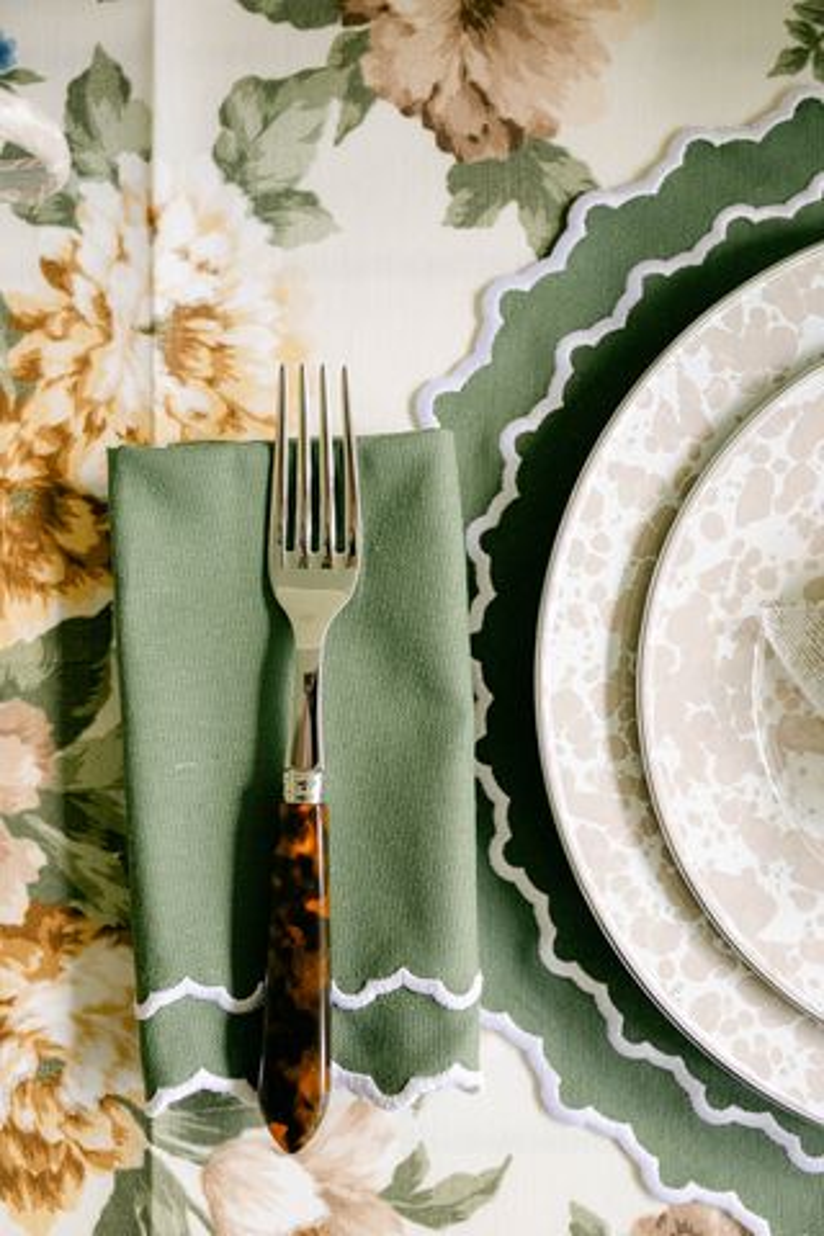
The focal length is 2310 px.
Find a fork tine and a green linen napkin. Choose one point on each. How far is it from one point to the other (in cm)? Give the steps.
Fork tine: at (351, 475), depth: about 64.8 cm
Green linen napkin: at (240, 758), depth: about 65.2 cm
Offset across the image: about 8.6 cm
Depth offset = 65.2 - 64.8 = 0.4 cm
Distance = sqrt(offset across the image^2 + depth offset^2) = sqrt(8.6^2 + 0.4^2) = 8.6 cm
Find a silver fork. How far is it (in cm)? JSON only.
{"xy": [305, 807], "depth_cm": 63.9}
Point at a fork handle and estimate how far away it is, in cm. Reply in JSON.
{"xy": [297, 979], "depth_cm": 63.5}
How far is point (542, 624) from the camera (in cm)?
66.1
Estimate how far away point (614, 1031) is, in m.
0.675
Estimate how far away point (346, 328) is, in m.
0.687
